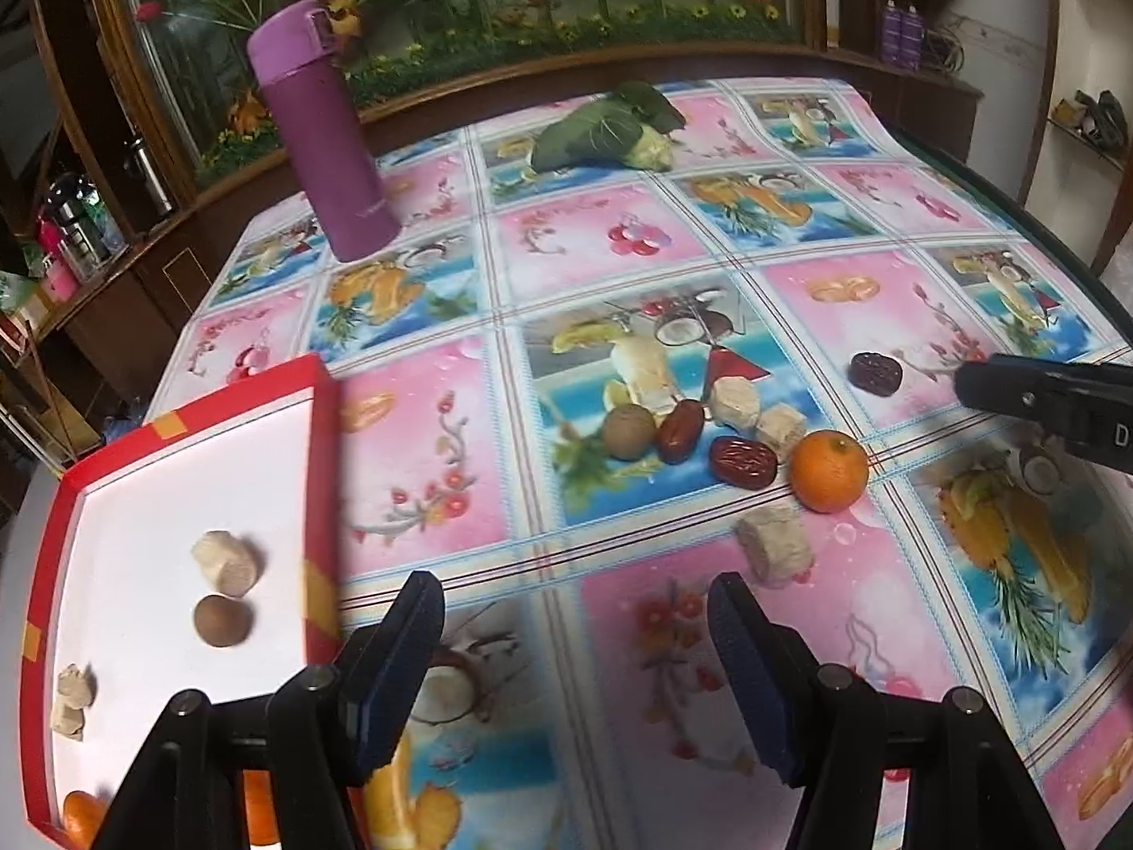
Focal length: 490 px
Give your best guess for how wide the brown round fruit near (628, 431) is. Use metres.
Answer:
0.022 m.
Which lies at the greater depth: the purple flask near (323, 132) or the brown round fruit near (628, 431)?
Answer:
The purple flask.
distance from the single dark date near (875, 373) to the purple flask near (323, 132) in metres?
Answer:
0.376 m.
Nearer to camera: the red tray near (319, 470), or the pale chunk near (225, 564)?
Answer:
The pale chunk.
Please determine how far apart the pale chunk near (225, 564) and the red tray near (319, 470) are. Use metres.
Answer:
0.061 m.
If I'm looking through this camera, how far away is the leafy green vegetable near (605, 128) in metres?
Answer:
0.342 m.
